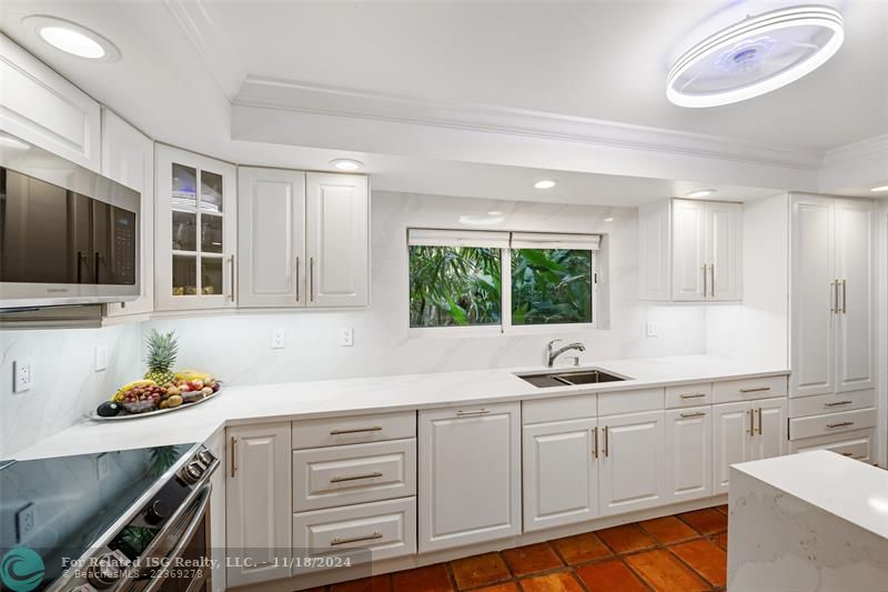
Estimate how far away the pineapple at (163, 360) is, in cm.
196.9
